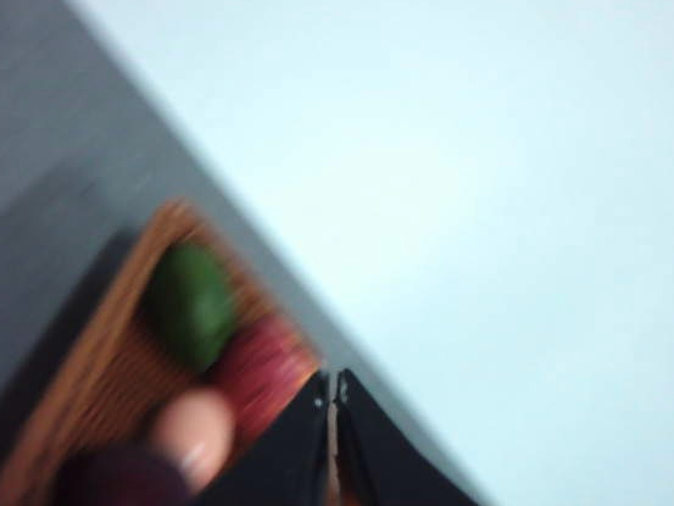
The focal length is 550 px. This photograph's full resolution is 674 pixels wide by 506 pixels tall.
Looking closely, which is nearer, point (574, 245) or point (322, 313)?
point (322, 313)

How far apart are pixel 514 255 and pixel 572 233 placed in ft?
0.28

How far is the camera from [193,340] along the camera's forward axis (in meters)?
0.36

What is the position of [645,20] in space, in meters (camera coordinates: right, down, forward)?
(0.377, -0.285, 0.680)

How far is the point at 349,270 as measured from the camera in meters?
0.81

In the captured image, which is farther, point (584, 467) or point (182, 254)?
point (584, 467)

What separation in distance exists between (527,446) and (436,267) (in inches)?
15.90

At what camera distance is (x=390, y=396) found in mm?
815

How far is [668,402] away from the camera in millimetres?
952

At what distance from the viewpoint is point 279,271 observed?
27.41 inches

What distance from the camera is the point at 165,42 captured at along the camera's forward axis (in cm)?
66.0

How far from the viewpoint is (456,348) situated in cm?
89.0

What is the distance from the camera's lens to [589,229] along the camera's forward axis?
80.6 cm

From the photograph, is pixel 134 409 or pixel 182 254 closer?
pixel 134 409

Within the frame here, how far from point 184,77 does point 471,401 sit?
0.67 m

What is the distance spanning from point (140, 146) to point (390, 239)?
0.38 m

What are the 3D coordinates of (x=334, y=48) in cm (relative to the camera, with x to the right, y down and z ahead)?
(-0.3, -24.9, 67.6)

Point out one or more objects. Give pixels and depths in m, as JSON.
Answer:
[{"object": "basket", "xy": [92, 378], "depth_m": 0.216}, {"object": "green fruit", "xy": [190, 307], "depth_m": 0.357}, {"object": "pale oval egg", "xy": [194, 431], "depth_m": 0.288}]
